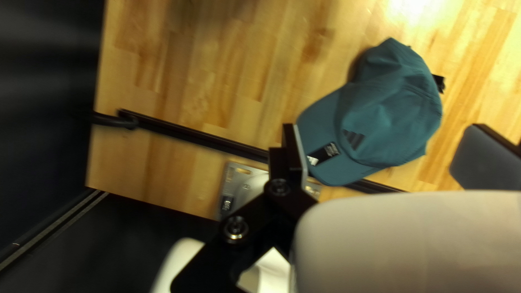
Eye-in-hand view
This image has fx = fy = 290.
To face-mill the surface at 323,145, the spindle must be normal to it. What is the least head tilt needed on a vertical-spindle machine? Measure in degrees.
16 degrees.
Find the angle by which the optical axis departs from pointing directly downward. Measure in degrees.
16 degrees.
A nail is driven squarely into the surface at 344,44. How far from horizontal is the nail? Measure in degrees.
90 degrees.
